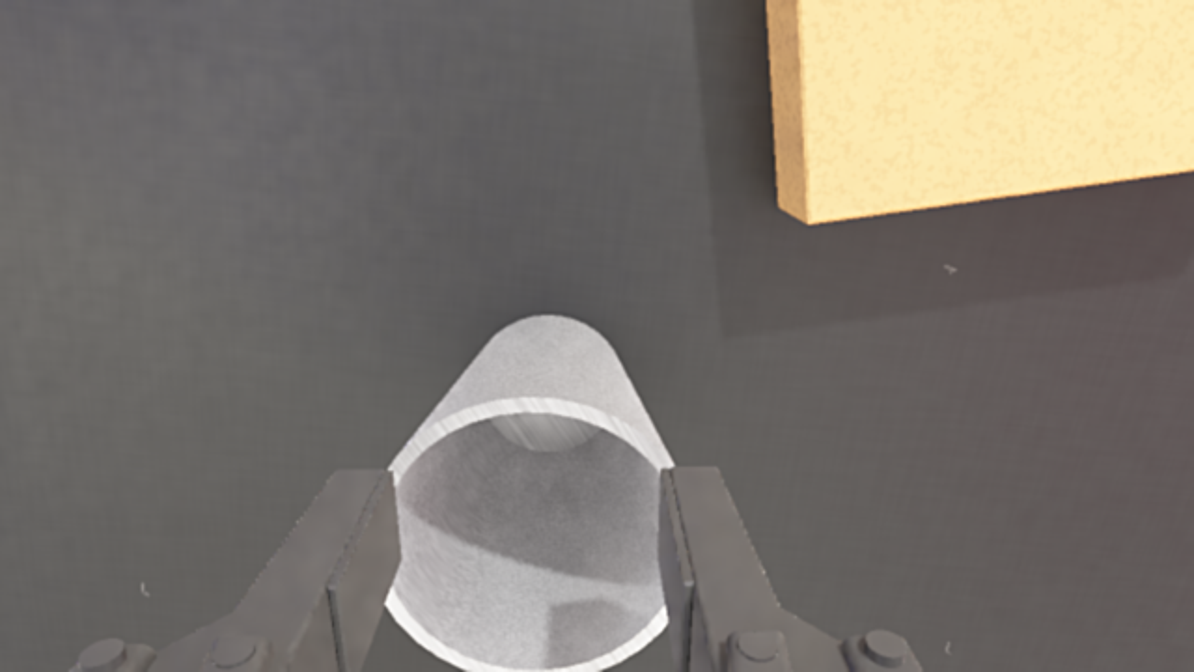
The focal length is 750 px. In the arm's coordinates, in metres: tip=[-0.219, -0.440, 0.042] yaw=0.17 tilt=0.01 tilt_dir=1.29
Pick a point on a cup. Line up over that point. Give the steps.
Cup: at (532, 510)
Where the gripper would land: (548, 341)
Offset right in the image ≈ -0.005 m
Offset up in the image ≈ -0.041 m
Image right, in the arm's axes = (cos(yaw), sin(yaw)) = (cos(0.17), sin(0.17)) = (0.986, 0.169)
Image up, in the arm's axes = (-sin(yaw), cos(yaw)) = (-0.169, 0.986)
Move = offset right × image right + offset up × image up = -0.005 × (0.986, 0.169) + (-0.041) × (-0.169, 0.986) = (0.002, -0.041) m
Target = tip + move = (-0.219, -0.440) + (0.002, -0.041) = (-0.217, -0.481) m
Distance to move = √(0.002² + (-0.041)²) = 0.041 m
Lined up to begin with (within 0.02 m)? 0.041 ≥ 0.02, so no
